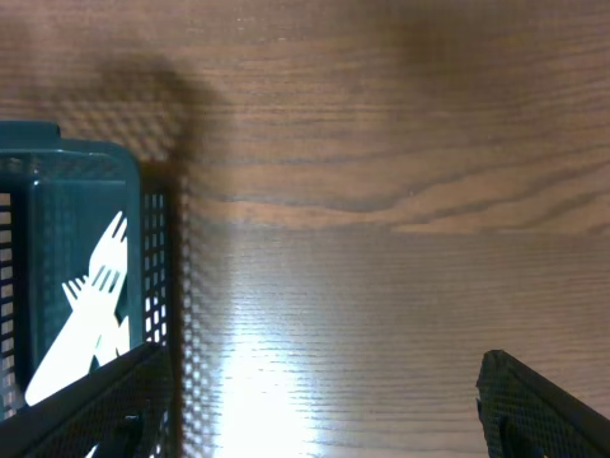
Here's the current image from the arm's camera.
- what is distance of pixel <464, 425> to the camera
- 30.1 centimetres
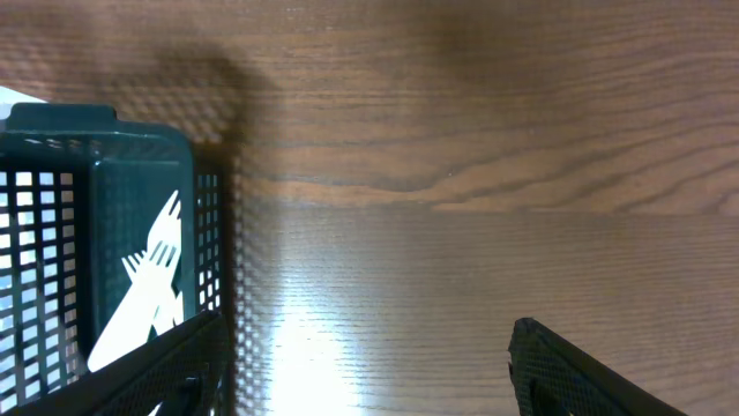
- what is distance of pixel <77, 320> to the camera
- 27.8 centimetres
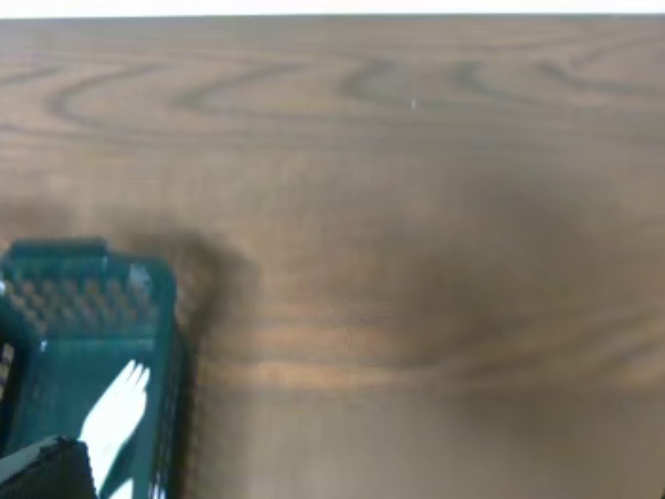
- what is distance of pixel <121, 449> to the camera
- 35.4 centimetres
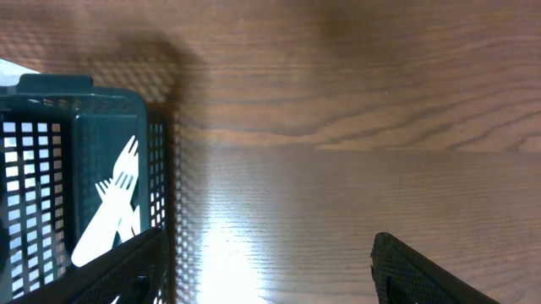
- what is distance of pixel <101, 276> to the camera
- 6.0 centimetres
